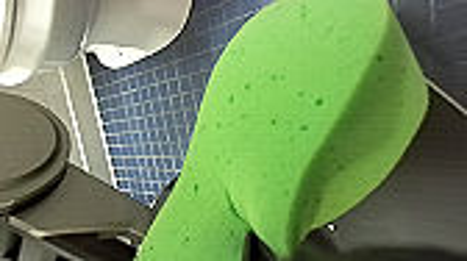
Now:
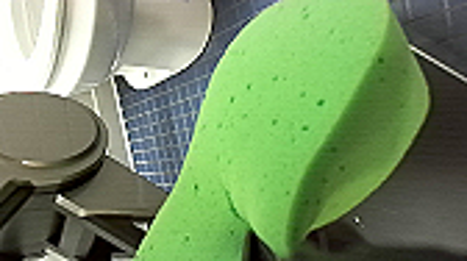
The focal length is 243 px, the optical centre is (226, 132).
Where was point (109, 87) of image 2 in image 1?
[80, 65]
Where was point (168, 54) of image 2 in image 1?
[143, 32]
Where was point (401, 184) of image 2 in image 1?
[378, 194]
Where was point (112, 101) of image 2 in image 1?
[84, 80]
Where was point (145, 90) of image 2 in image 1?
[117, 70]
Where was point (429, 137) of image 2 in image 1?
[409, 150]
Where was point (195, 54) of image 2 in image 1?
[173, 34]
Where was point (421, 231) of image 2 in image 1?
[392, 240]
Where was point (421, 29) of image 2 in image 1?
[406, 26]
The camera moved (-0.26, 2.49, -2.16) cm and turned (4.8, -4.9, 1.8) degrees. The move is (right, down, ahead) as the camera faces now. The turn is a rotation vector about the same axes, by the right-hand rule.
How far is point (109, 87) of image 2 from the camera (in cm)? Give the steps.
Same point in image 1: (80, 65)
Lens distortion: small
With the camera's turn undone = (80, 65) rotated by (-4.8, 4.9, -1.8) degrees = (108, 93)
Parallax in y = 93 - 87 = 6 px, too small to triangulate
Estimated depth ~ 116.4 cm
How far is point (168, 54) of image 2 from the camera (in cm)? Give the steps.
Same point in image 1: (143, 32)
Lens distortion: small
With the camera's turn undone = (143, 32) rotated by (-4.8, 4.9, -1.8) degrees = (165, 59)
Parallax in y = 59 - 54 = 5 px, too small to triangulate
Estimated depth ~ 73.6 cm
